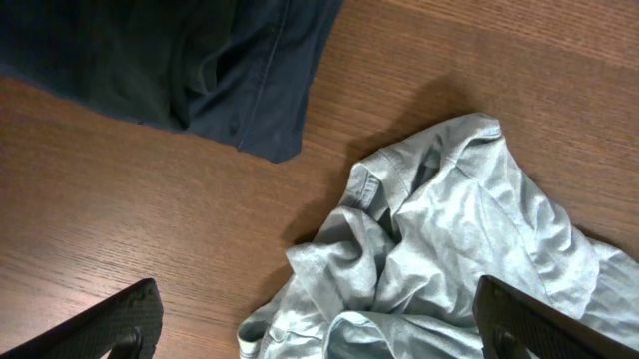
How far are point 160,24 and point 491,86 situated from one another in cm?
19.9

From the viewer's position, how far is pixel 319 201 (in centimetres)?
23.8

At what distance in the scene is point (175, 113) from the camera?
0.16 metres

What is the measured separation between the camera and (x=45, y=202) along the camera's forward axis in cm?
24.4

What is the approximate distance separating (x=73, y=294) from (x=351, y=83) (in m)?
0.28

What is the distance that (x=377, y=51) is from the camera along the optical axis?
0.693ft

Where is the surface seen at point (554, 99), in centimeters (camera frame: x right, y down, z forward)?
(15.7, -5.4, 21.5)

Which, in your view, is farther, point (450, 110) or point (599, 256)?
point (599, 256)

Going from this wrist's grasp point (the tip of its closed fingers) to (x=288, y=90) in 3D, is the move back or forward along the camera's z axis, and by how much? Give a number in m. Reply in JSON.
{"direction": "forward", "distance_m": 0.080}

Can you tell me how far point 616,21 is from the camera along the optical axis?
0.665ft

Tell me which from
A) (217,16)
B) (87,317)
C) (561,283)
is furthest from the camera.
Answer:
(561,283)

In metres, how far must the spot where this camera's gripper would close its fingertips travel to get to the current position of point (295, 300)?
0.17

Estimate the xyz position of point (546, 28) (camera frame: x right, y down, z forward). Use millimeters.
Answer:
(144, -97, 205)

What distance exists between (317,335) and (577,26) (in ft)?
0.93

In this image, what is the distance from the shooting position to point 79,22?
154 millimetres

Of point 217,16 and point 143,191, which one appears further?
point 143,191

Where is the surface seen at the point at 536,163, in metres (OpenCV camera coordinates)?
(0.152, -0.012, 0.226)

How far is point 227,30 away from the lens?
0.16m

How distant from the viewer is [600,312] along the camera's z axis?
0.25 metres

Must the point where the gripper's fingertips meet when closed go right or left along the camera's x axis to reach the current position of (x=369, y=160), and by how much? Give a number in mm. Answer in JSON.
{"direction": "right", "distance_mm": 35}

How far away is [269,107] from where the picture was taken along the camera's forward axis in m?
0.18

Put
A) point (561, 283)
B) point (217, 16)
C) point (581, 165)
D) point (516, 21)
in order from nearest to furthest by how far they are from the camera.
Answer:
point (217, 16) → point (516, 21) → point (581, 165) → point (561, 283)

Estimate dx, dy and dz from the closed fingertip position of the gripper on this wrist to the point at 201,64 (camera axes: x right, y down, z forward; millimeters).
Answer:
(-56, -89, 59)

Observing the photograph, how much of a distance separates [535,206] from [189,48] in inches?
9.68

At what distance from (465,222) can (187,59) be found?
0.686ft

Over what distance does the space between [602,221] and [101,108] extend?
1.107 feet

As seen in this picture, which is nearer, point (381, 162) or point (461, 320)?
point (381, 162)
